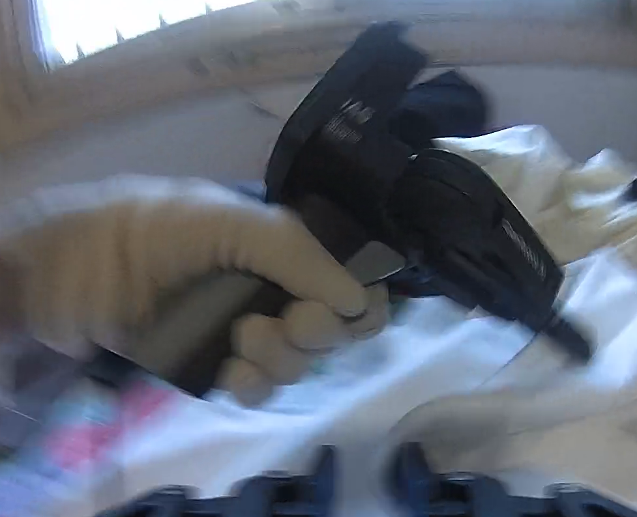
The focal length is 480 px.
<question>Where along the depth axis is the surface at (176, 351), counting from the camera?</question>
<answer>18.1 cm</answer>
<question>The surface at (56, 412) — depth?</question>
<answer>35.8 cm</answer>
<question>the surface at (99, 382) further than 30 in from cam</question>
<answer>no</answer>
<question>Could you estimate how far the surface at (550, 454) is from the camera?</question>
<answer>21.3 cm</answer>
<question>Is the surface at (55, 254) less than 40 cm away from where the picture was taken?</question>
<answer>yes</answer>
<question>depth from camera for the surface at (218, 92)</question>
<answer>92.9 cm</answer>
